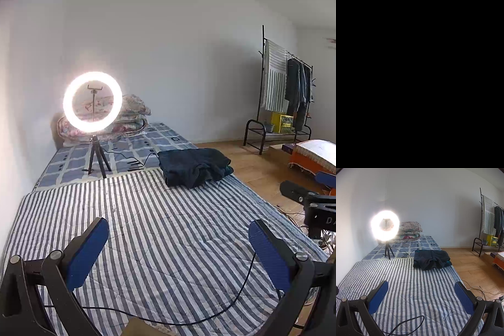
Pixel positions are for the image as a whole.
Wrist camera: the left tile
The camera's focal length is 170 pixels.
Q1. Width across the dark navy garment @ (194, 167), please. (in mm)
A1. 304 millimetres

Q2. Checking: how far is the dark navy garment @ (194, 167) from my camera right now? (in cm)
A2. 71.8 centimetres

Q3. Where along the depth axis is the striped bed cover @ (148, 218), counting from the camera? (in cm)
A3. 54.4 centimetres

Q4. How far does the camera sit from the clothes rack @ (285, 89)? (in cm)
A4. 191.4 centimetres

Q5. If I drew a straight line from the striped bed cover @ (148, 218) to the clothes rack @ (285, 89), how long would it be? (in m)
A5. 2.629 metres

